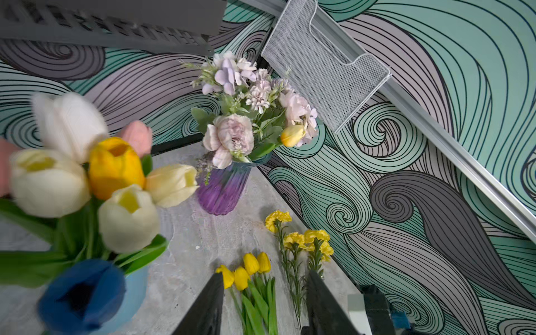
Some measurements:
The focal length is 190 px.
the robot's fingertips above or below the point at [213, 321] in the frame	above
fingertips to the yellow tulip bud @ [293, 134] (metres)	0.261
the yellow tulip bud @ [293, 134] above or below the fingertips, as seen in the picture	above
